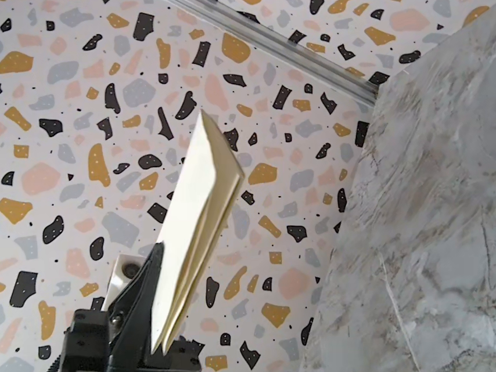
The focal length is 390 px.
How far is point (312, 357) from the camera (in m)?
0.641
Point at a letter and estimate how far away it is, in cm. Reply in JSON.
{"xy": [197, 215], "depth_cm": 22.3}
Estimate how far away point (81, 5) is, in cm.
76.7
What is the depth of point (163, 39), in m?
0.792
